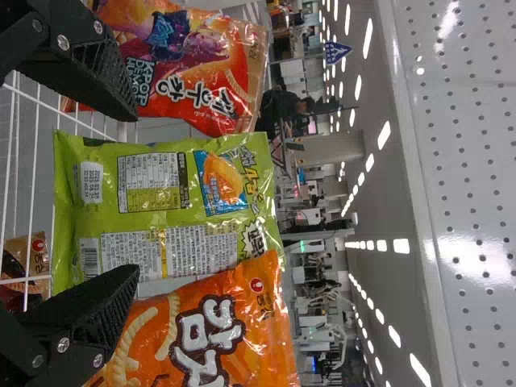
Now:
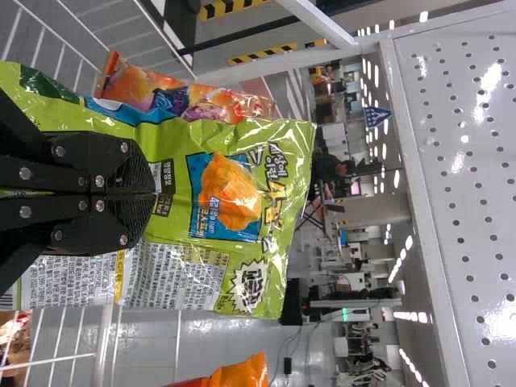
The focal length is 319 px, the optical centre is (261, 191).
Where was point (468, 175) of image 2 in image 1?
[442, 99]
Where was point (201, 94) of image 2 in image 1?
[200, 20]
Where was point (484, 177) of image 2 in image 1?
[454, 100]
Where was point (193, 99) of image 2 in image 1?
[193, 25]
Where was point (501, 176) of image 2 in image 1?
[468, 99]
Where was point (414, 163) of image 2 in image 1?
[398, 88]
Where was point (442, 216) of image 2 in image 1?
[420, 133]
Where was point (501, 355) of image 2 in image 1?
[457, 235]
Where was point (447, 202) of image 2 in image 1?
[424, 122]
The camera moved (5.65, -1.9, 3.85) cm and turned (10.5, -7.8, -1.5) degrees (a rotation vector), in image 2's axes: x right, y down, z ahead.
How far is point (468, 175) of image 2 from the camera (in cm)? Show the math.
Match in image 1: (442, 99)
Lens distortion: small
Corrected for the turn = (442, 99) rotated by (-10.5, 7.8, 1.5) degrees = (498, 160)
Disparity in x = 498 - 468 = 30 px
Pixels from centre = 498 - 261 = 237 px
Depth = (focal length * move right - pixels from centre * move ahead) / disparity = (319 * 5.65 - 237 * 3.85) / 30 = (1802.35 - 912.45) / 30 = 889.9 / 30 = 29.7 cm
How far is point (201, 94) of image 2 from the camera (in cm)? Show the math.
Match in image 1: (200, 20)
Lens distortion: small
Corrected for the turn = (200, 20) rotated by (-10.5, 7.8, 1.5) degrees = (250, 90)
Disparity in x = 250 - 201 = 49 px
Pixels from centre = 250 - 261 = -11 px
Depth = (focal length * move right - pixels from centre * move ahead) / disparity = (319 * 5.65 - (-11) * 3.85) / 49 = (1802.35 - (-42.35)) / 49 = 1844.7 / 49 = 37.6 cm
